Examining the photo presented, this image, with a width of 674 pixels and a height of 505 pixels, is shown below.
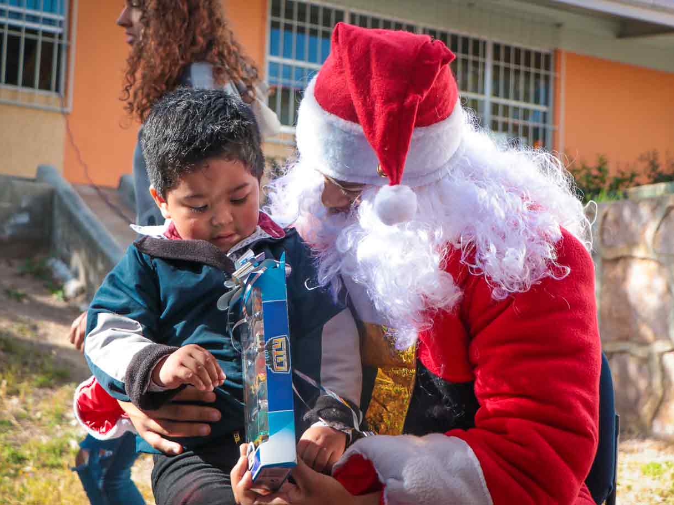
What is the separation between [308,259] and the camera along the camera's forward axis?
2.03 meters

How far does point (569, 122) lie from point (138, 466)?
971 cm

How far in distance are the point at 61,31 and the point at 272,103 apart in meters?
2.70

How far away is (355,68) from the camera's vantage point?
180cm

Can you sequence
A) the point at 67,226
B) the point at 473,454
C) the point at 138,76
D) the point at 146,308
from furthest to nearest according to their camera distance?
the point at 67,226 → the point at 138,76 → the point at 146,308 → the point at 473,454

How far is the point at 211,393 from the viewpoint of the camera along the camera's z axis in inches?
72.1

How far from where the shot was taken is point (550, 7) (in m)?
11.2

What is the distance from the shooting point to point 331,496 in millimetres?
1610

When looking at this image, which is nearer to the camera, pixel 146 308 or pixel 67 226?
pixel 146 308

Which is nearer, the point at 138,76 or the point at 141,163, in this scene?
the point at 141,163

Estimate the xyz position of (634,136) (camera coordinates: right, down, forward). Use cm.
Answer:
(476, -185, 1276)

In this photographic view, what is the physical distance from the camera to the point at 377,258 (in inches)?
72.3

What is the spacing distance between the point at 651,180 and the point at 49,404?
8.45 m

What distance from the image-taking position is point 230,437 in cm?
193

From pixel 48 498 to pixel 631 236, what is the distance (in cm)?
357

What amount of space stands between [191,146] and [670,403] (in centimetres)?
366

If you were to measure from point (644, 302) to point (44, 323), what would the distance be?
434cm

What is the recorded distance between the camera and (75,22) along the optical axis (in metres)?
9.10

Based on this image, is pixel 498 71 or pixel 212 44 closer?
pixel 212 44

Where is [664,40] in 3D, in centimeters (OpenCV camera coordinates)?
(522, -338, 1270)

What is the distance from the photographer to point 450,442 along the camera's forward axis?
5.49ft

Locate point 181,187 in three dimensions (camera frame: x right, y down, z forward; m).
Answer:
(-0.39, -0.16, 1.99)

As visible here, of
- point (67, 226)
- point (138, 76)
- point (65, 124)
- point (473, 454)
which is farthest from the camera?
point (65, 124)
